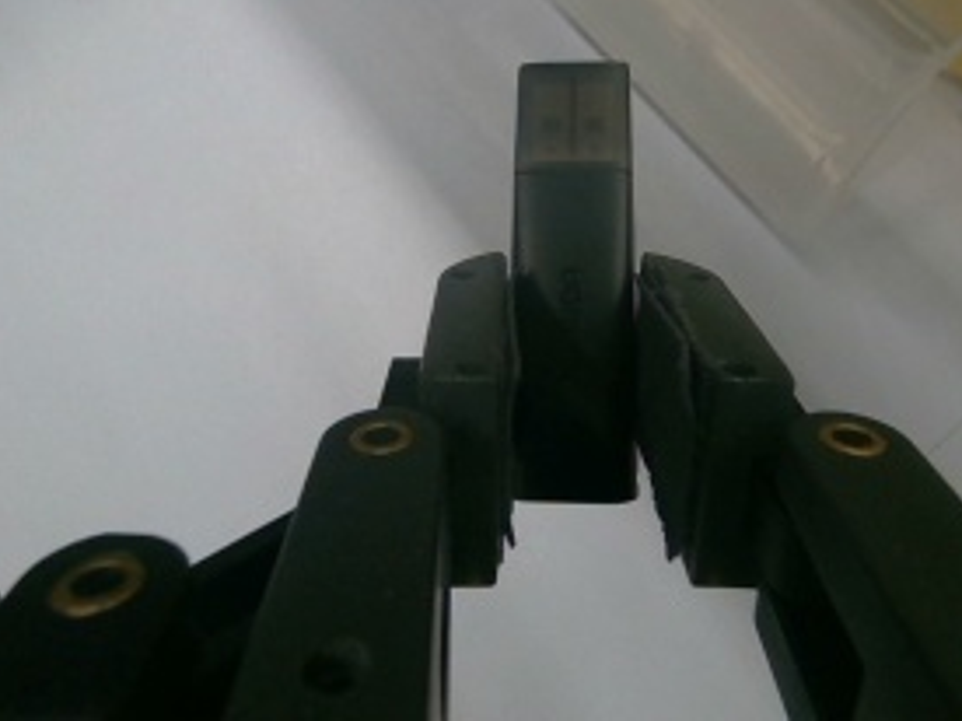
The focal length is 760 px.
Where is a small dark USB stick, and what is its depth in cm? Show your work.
Position in the image: (571, 145)
Edge pixels: (569, 64), (575, 501)
Size in pixels = √((575 - 569)² + (501 - 64)²) = 437 px
Real size ≈ 5.2 cm
Distance = focal length × real size / size in pixels = 760 × 5.2 / 437 = 9.0 cm
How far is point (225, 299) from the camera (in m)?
0.222
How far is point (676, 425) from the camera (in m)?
0.080
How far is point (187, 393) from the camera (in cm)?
21.4
